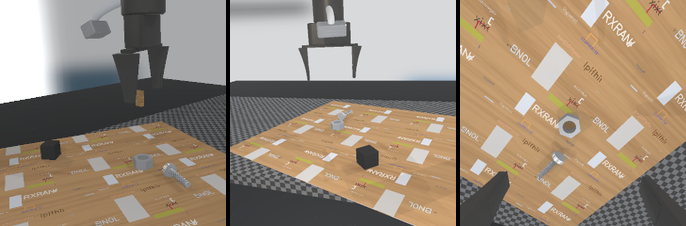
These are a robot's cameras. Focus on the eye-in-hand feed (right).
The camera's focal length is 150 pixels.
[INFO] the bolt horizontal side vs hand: left
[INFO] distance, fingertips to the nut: 0.124 m
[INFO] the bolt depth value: 0.248 m
